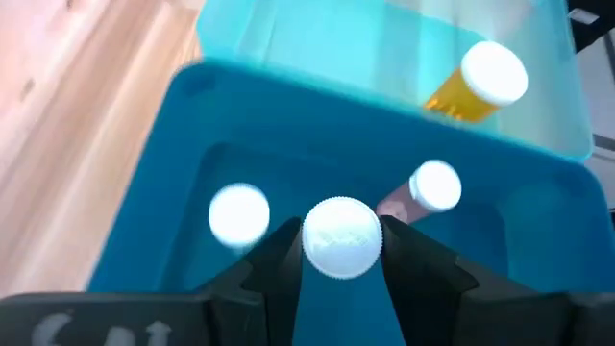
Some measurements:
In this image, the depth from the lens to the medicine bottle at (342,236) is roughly 92 mm.
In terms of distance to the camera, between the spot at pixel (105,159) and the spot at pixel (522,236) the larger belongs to the spot at pixel (522,236).
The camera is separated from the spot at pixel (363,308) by 192 mm.
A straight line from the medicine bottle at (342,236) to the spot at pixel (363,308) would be 122 mm long.
